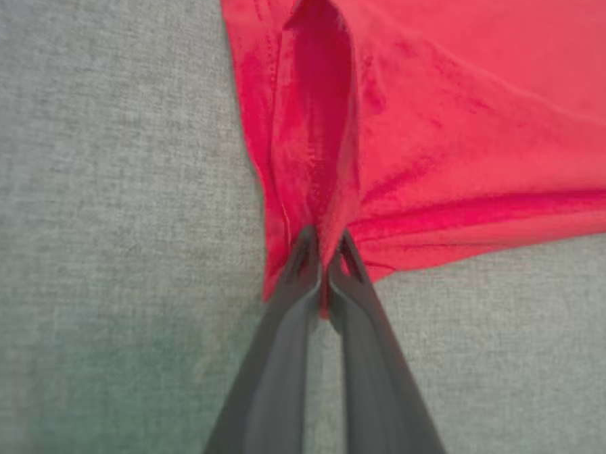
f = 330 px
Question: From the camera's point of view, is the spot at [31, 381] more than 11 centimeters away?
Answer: No

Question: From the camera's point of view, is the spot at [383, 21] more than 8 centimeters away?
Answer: Yes

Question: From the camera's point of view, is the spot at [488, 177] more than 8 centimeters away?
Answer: Yes

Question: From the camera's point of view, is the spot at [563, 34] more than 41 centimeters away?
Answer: No

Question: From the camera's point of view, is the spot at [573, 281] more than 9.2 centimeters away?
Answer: Yes

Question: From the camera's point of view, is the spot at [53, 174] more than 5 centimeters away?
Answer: Yes

